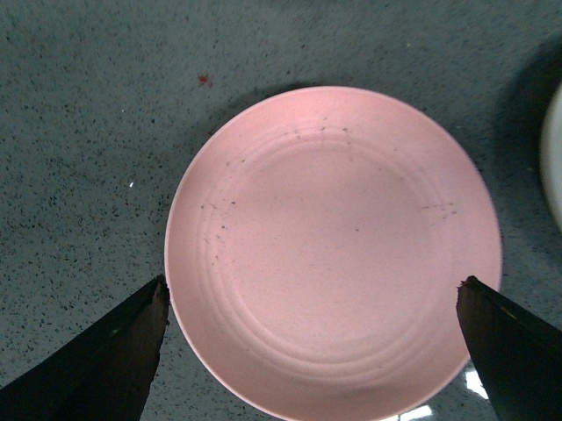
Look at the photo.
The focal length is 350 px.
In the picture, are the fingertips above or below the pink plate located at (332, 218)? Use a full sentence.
The fingertips appear below the pink plate located at (332, 218) in the picture.
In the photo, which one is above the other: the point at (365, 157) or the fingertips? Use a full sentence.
The point at (365, 157) appears above the fingertips in the photo.
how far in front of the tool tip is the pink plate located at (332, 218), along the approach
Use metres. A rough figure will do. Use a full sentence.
To be level with the pink plate located at (332, 218), the gripper must still advance 0.15 m.
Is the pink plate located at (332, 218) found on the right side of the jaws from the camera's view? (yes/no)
yes
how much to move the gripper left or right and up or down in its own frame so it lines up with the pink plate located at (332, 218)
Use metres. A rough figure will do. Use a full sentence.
In gripper coordinates, pointing the fingers straight at the pink plate located at (332, 218) calls for a shift of 0.03 m to the right and 0.06 m down.
